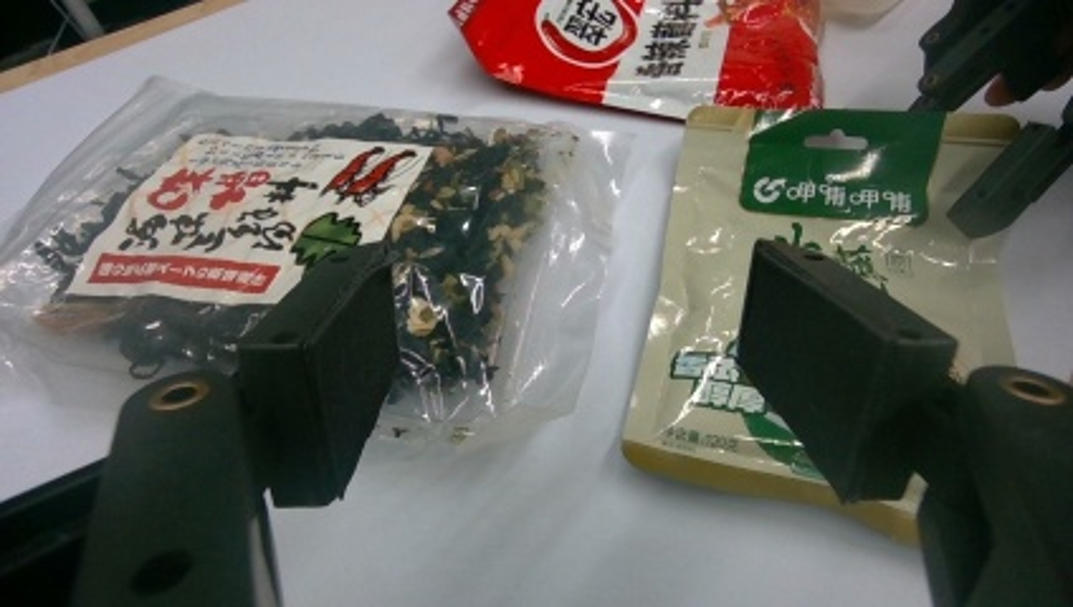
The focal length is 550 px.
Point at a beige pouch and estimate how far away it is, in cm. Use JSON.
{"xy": [836, 239], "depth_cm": 23.4}
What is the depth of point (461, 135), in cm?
26.1
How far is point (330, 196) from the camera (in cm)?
22.2
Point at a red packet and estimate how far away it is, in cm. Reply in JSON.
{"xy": [646, 44], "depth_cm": 33.4}
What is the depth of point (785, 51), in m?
0.302
